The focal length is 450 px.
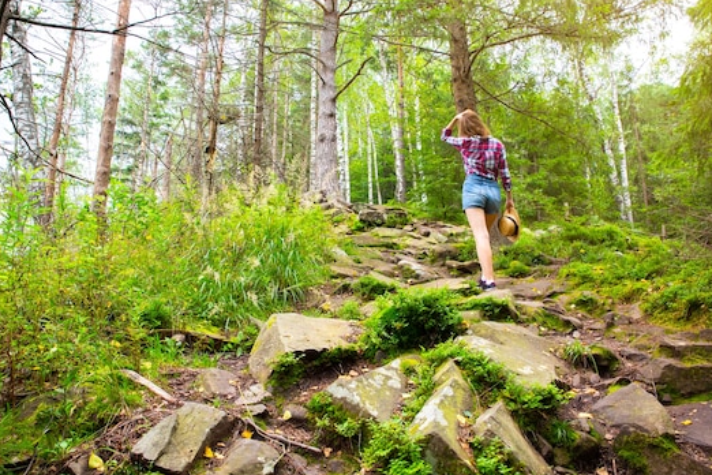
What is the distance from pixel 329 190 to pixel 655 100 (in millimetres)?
19723

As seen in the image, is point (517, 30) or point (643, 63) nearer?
point (517, 30)

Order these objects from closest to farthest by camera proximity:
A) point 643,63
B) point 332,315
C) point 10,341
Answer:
point 10,341 < point 332,315 < point 643,63

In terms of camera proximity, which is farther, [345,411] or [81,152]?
[81,152]

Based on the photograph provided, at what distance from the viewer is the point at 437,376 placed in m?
2.81

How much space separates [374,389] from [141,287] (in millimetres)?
2550

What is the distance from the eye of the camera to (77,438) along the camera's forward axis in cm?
238

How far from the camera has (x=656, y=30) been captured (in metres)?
7.46

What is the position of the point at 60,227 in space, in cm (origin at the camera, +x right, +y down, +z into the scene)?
(-249, -9, 375)

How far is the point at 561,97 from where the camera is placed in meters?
7.89

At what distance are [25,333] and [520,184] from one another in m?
11.4

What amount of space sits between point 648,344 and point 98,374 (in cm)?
383

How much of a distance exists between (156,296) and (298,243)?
1.76 meters

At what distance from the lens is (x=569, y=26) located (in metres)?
7.05

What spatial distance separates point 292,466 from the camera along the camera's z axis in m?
2.39

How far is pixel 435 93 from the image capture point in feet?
41.7

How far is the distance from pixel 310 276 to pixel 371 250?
2.36 m

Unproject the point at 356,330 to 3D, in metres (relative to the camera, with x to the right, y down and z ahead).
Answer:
(0.00, 0.79, 3.80)

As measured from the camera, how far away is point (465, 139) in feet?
17.0

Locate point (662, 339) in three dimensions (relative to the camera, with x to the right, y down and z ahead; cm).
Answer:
(233, 77, 347)

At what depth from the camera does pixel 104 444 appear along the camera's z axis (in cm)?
233

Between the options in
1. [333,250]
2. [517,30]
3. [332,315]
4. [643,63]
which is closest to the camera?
[332,315]

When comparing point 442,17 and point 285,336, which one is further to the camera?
point 442,17
